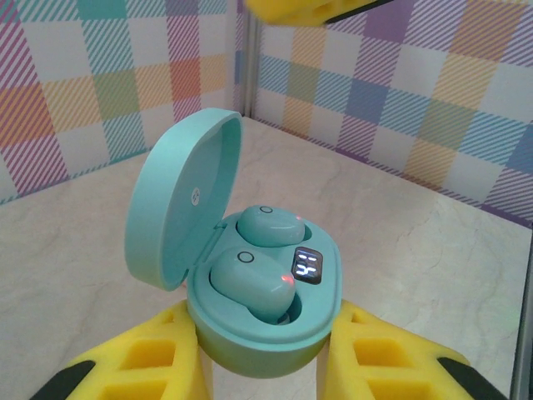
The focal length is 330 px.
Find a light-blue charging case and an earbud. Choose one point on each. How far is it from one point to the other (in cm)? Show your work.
Light-blue charging case: at (178, 232), depth ~ 8.5 cm
Earbud: at (251, 278), depth ~ 7.3 cm
Difference across the image ~ 2.1 cm
Depth difference = 8.5 - 7.3 = 1.2 cm
Total distance = sqrt(difference across the image**2 + depth difference**2) = sqrt(2.1**2 + 1.2**2) = 2.4 cm
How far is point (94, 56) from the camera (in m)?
0.580
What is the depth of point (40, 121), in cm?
55.1
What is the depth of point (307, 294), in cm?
8.1
